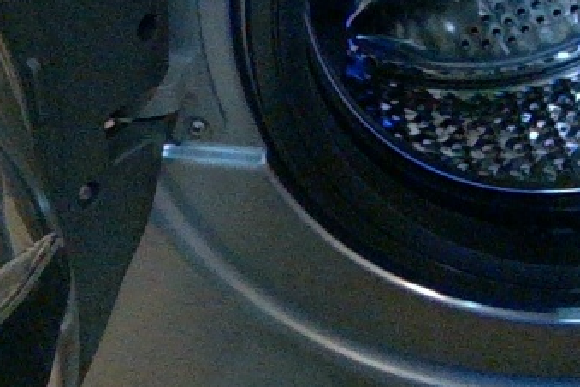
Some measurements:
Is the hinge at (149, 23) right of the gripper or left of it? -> left
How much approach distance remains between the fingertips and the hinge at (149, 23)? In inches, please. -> about 8.0 inches
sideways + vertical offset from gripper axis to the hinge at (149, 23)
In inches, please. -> left by 2.6 inches, down by 1.6 inches
